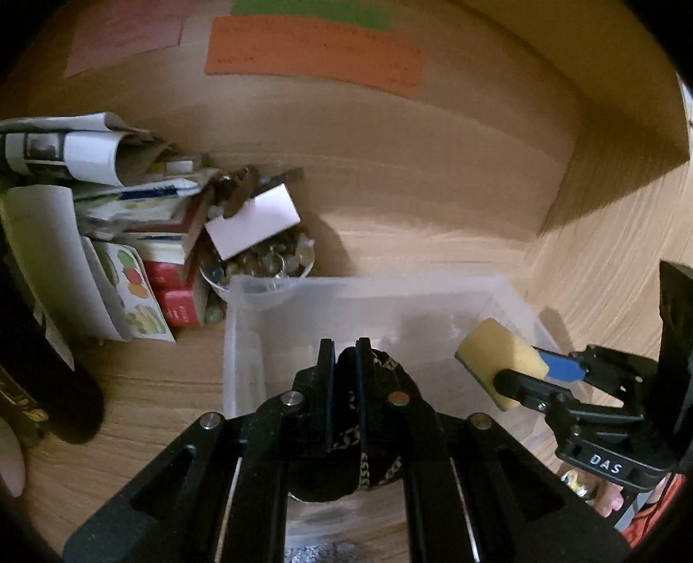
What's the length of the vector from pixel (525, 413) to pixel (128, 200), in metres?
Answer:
0.37 metres
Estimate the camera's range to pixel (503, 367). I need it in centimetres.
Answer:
14 centimetres
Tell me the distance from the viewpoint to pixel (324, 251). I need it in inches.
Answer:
12 inches
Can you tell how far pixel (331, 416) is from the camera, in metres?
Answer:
0.07 metres
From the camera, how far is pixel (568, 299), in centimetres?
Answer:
33 centimetres
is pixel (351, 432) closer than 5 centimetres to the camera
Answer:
Nope
